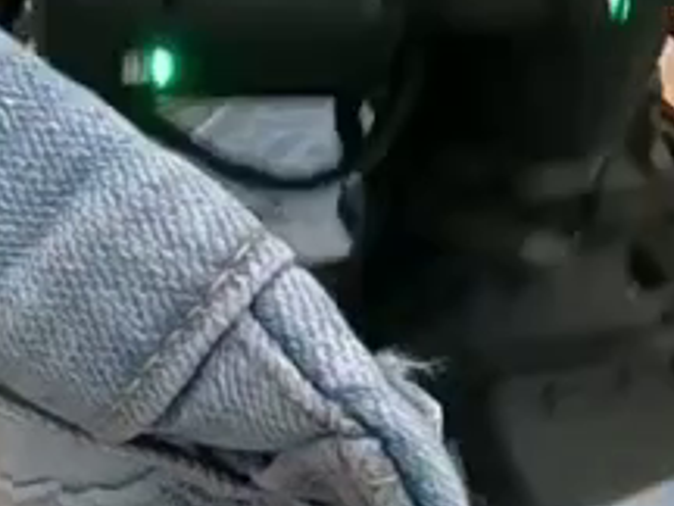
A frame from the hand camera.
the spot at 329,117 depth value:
19.8 cm
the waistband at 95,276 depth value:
9.5 cm
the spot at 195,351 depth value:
9.5 cm
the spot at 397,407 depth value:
9.4 cm
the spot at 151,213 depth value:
9.6 cm
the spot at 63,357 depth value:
9.5 cm
